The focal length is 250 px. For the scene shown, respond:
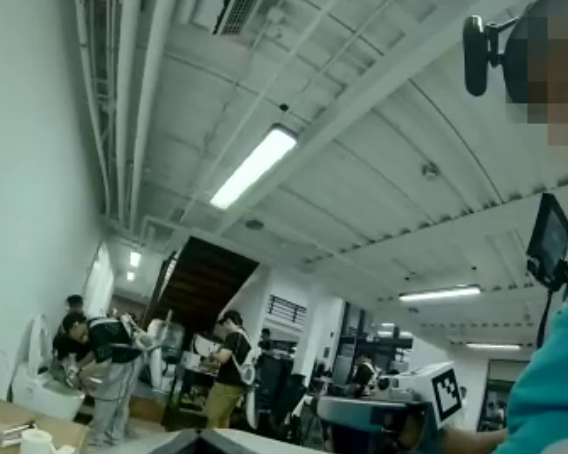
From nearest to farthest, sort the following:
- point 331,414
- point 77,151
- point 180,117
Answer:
point 331,414
point 77,151
point 180,117

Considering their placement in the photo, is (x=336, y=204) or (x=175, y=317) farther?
(x=175, y=317)

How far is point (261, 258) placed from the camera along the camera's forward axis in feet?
13.35

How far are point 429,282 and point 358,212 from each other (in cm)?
204.3

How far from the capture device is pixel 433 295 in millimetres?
3797

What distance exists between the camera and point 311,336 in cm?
408.0

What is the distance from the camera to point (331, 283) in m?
4.59

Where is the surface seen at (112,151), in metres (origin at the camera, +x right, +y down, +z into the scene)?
(-1.502, -0.802, 2.095)

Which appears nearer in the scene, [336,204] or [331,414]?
[331,414]

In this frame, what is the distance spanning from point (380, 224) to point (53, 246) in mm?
3425

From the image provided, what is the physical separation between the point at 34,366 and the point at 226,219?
9.008 feet

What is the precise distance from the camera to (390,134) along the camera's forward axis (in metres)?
2.09

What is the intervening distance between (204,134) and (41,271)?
1886mm

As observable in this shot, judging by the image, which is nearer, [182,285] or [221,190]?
[221,190]

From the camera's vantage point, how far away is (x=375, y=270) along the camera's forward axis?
13.650 feet

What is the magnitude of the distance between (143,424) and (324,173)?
3425 mm

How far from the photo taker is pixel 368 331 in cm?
463.9

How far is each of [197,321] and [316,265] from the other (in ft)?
7.61

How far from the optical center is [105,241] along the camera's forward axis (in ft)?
12.11

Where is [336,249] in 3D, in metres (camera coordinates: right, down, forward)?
(0.752, 0.309, 3.848)

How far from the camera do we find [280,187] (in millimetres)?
2848

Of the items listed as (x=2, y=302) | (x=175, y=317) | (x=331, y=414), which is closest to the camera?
(x=331, y=414)

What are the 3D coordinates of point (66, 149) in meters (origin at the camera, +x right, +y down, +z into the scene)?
(-1.516, -0.699, 1.516)
